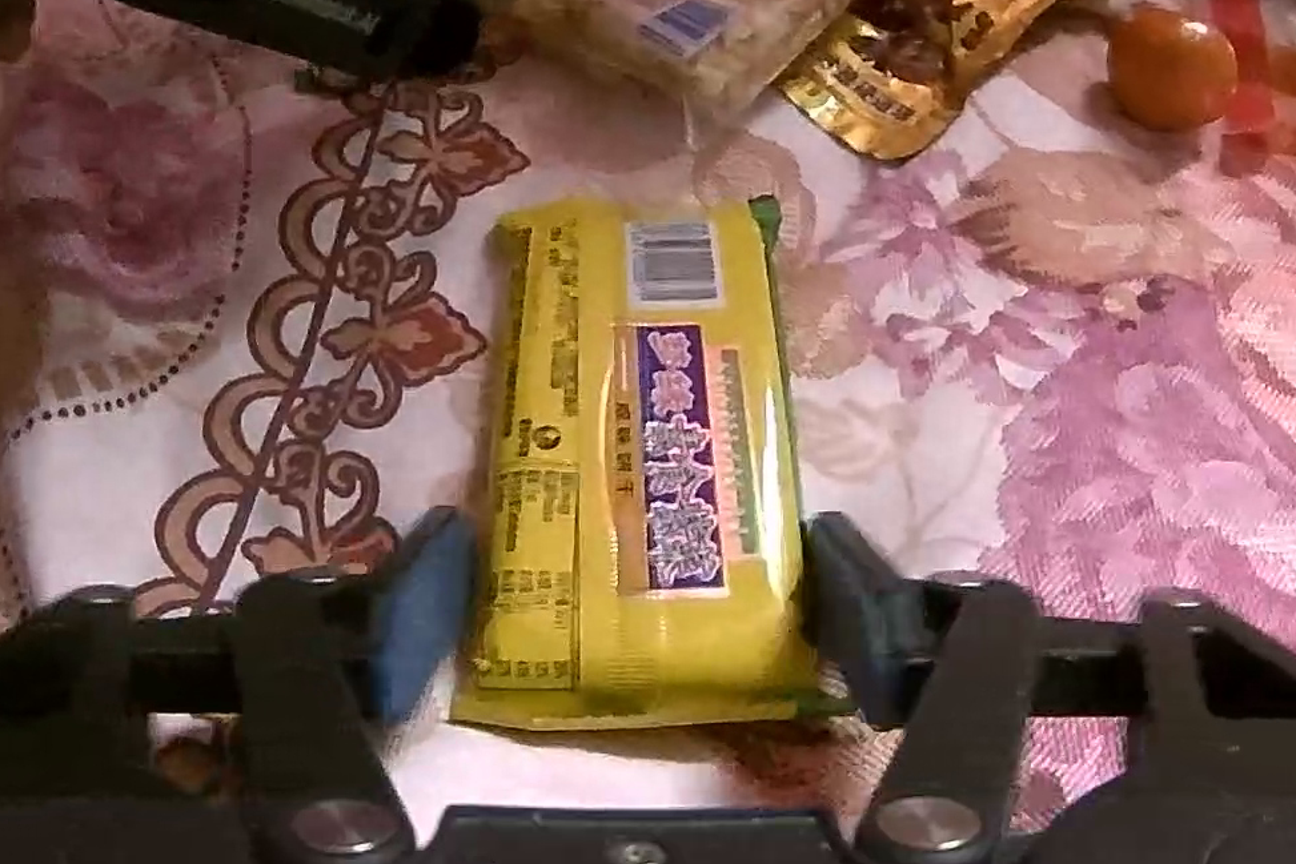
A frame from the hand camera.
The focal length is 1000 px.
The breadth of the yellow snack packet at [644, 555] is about 49 mm.
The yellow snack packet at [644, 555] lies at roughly 150 mm from the camera.
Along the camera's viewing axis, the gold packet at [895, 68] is 232 mm out.
